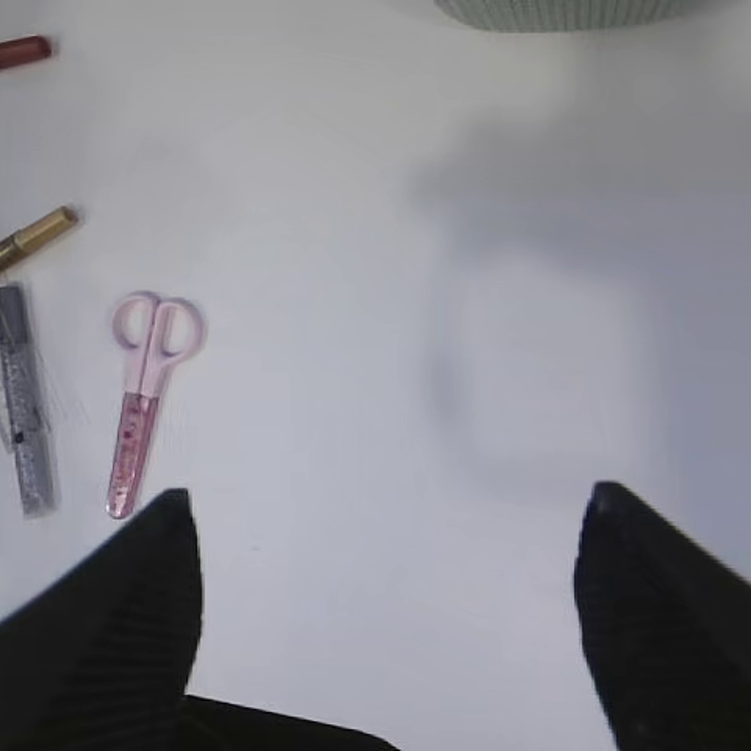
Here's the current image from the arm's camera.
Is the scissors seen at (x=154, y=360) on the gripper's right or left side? Left.
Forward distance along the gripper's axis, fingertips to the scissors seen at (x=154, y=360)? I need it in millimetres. 283 mm.
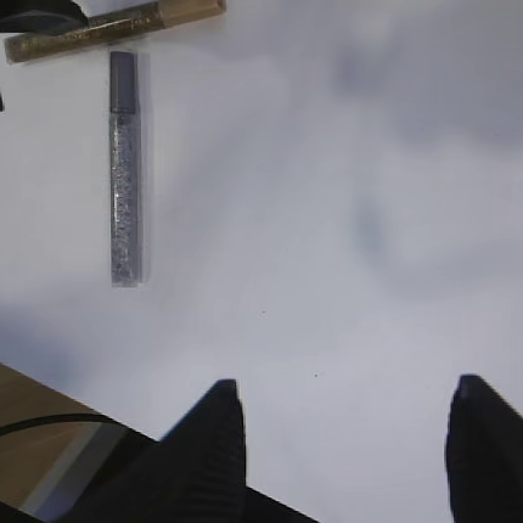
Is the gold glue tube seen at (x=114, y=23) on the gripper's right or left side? Left.
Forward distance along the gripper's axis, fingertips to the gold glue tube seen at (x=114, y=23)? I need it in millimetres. 256 mm.
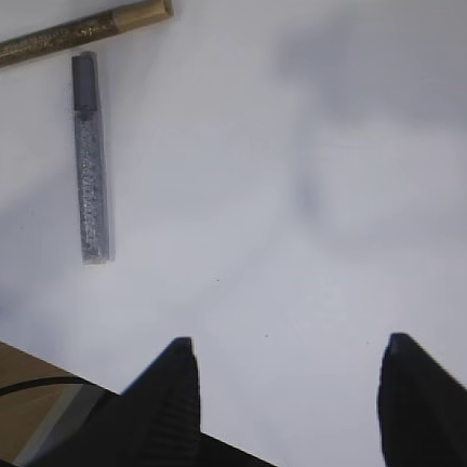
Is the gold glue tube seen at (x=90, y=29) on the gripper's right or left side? Left.
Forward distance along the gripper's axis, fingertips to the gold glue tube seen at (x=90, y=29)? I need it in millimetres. 254 mm.
